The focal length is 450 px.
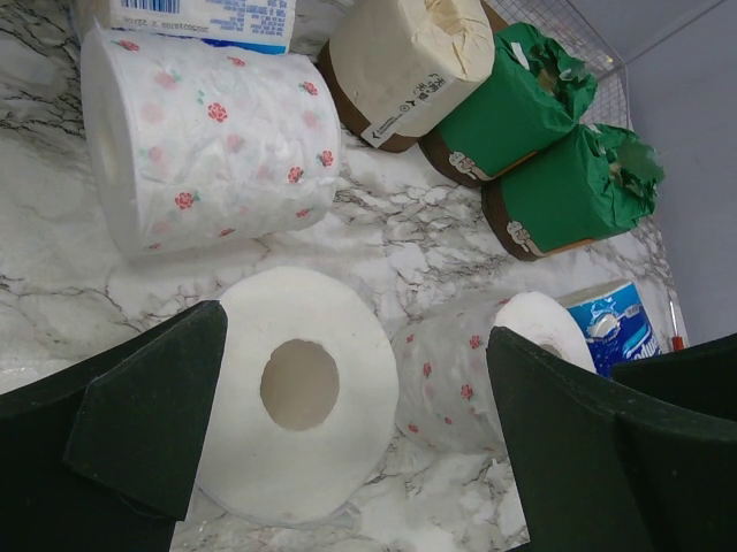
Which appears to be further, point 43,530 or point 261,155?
point 261,155

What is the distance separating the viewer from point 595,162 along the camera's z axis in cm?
40.8

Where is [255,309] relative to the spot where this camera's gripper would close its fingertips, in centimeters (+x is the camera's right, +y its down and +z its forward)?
(-4.4, -0.6, 4.5)

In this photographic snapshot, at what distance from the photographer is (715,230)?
71.2cm

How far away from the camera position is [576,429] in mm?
85

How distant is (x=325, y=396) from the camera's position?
0.205 meters

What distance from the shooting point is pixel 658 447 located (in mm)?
61

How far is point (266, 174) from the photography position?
241mm

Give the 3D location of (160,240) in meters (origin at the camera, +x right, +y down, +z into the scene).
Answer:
(-0.110, -0.021, 0.234)

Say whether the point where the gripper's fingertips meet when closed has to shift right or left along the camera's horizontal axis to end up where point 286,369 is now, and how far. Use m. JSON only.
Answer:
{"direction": "left", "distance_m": 0.031}

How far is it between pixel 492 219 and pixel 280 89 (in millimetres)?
304

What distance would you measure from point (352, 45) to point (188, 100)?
193 mm

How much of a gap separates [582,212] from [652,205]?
71 mm

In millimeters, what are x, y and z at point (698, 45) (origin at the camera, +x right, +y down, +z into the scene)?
(550, -398, 751)

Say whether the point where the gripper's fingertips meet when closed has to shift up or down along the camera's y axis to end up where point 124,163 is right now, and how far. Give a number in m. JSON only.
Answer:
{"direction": "up", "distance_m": 0.073}

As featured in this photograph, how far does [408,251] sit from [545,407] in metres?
0.319

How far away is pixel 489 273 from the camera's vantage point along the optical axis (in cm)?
47.2

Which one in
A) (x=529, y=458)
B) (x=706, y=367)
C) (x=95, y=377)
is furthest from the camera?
(x=706, y=367)

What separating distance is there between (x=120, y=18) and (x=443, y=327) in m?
0.264

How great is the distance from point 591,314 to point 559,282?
145mm

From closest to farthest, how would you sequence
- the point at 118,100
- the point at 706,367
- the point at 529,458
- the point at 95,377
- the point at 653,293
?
the point at 95,377 < the point at 529,458 < the point at 118,100 < the point at 706,367 < the point at 653,293

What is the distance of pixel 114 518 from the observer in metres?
0.087

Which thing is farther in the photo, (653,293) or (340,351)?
(653,293)

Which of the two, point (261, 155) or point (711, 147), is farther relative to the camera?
point (711, 147)

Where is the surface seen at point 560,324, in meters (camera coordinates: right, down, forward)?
(0.135, 0.031, 0.320)

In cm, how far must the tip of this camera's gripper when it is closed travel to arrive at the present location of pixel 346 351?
6.9

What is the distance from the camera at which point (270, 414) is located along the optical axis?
191 mm
